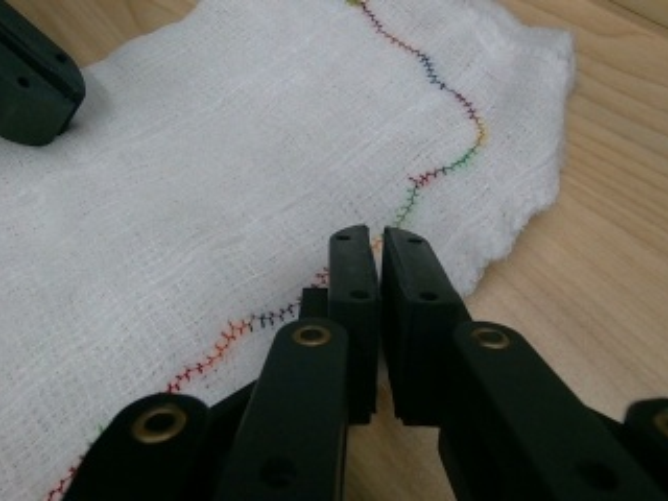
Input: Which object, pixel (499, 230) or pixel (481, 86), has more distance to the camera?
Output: pixel (481, 86)
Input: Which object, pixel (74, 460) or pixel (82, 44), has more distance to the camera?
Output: pixel (82, 44)
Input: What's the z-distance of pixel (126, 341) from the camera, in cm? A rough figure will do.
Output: approximately 11 centimeters
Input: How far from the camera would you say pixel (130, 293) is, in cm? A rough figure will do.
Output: approximately 11 centimeters
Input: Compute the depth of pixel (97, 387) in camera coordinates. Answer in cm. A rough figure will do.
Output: approximately 10 centimeters
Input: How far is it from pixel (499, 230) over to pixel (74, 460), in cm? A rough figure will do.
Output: approximately 11 centimeters
